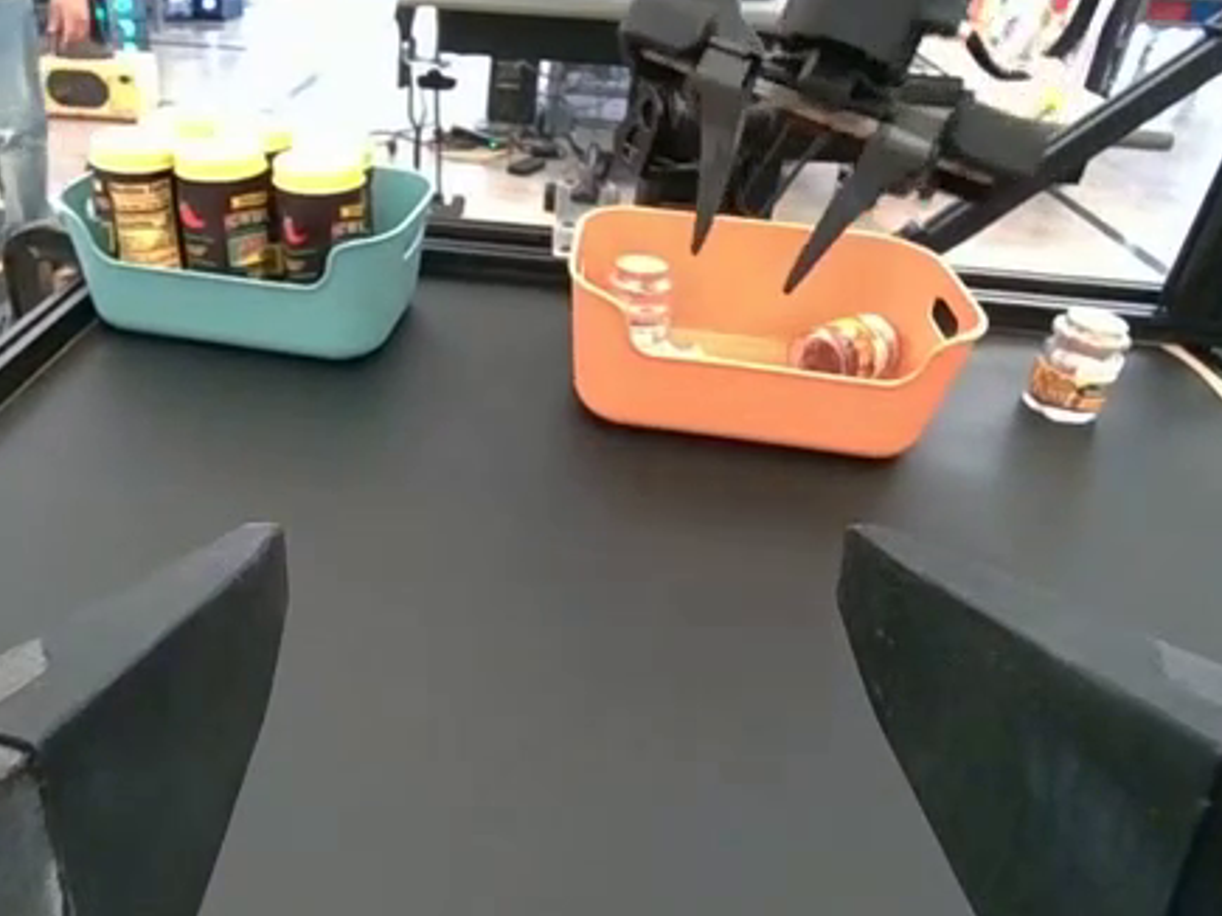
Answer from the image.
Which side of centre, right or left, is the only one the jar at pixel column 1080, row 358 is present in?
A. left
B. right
B. right
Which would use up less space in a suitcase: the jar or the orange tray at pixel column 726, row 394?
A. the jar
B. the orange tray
A. the jar
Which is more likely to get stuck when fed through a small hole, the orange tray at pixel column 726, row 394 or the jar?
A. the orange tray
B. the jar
A. the orange tray
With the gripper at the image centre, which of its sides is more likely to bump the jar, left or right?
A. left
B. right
B. right
